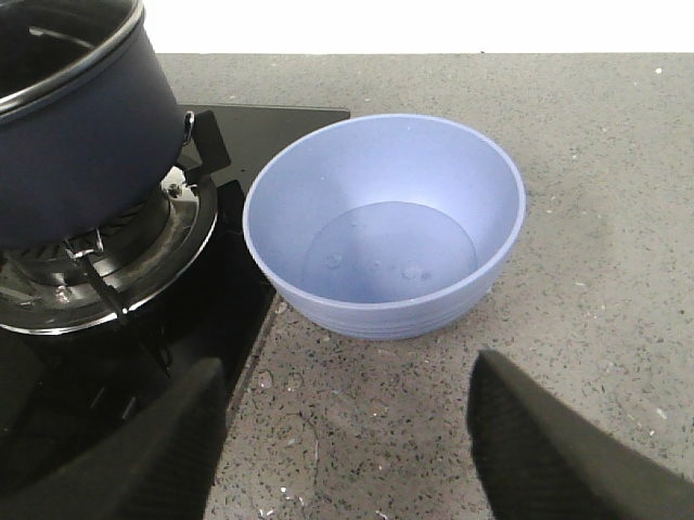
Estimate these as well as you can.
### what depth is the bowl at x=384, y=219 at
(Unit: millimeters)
347 millimeters.

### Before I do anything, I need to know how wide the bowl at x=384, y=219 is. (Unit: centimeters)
13.8 centimeters.

